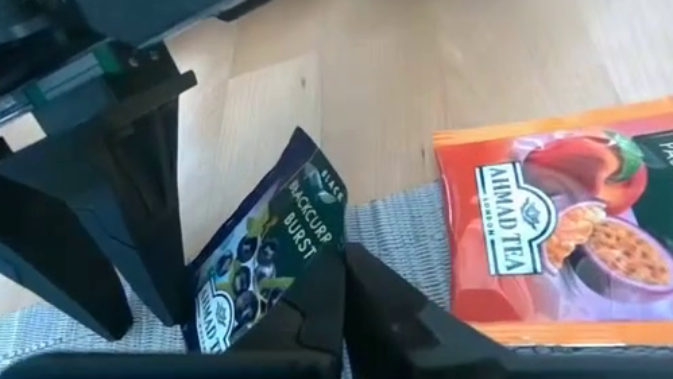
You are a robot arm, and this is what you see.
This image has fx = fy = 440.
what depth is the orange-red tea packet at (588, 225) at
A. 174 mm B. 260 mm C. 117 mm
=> C.
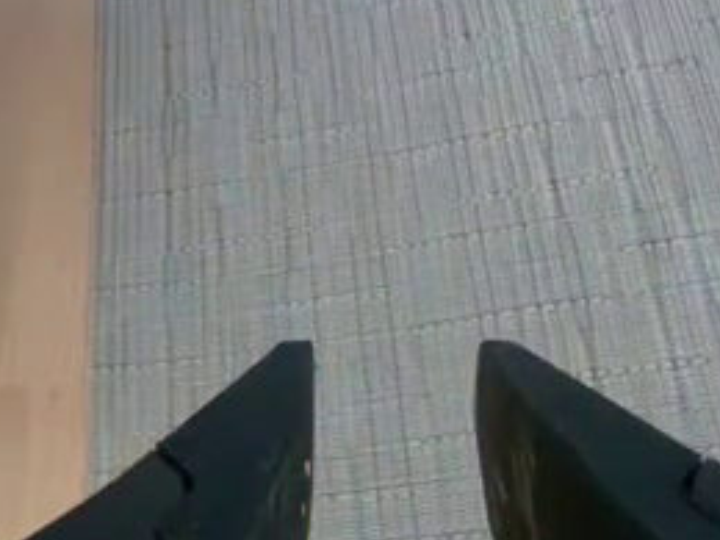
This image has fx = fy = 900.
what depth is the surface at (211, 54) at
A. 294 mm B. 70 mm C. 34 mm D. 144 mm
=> A.
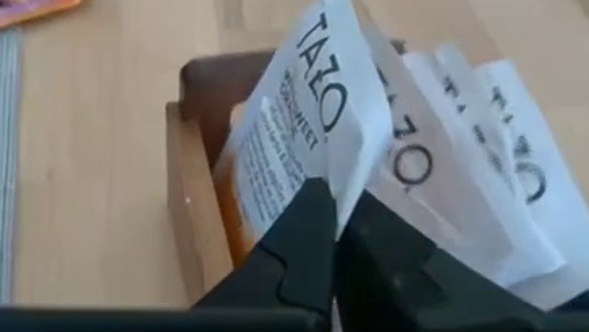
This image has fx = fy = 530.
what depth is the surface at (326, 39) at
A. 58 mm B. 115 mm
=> B.
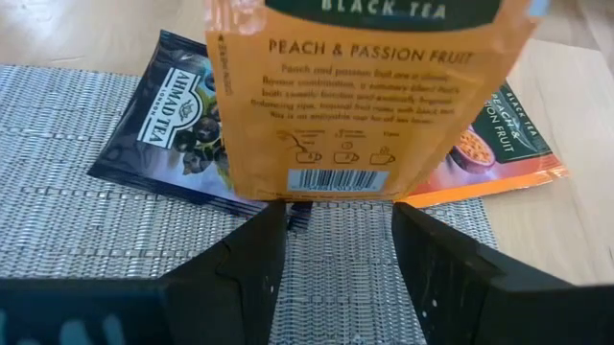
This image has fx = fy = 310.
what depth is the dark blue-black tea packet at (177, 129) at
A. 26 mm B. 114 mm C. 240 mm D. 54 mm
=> B.
